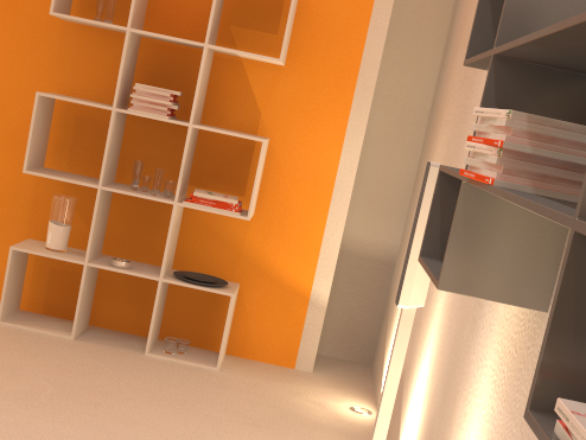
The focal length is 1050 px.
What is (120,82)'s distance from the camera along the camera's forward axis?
17.3 ft

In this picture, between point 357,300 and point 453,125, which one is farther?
point 357,300

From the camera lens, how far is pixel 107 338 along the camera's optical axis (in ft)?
18.3

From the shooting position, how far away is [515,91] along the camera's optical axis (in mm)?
2325

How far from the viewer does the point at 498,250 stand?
7.73 ft

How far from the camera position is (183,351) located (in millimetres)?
5524

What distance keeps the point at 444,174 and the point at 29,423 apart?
2069mm

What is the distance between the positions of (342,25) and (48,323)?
7.29ft

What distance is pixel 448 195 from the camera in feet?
9.26

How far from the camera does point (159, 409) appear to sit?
14.9ft

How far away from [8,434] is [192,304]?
2012 millimetres

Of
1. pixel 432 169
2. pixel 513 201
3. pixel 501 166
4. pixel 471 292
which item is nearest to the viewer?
pixel 513 201

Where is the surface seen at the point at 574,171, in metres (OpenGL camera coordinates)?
(0.53, 0.09, -2.01)

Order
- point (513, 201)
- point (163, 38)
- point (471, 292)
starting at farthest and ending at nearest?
1. point (163, 38)
2. point (471, 292)
3. point (513, 201)

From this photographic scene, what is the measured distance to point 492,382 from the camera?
109 inches

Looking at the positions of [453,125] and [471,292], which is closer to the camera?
[471,292]

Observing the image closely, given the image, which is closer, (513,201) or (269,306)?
(513,201)

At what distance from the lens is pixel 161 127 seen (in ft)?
18.7

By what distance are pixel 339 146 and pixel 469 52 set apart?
2.89 meters

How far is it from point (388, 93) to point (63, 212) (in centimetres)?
200

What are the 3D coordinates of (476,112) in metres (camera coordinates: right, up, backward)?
(0.37, 0.22, -2.18)

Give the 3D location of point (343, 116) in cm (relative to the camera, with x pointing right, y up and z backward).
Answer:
(27, 55, -565)

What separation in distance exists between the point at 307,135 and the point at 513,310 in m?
3.06
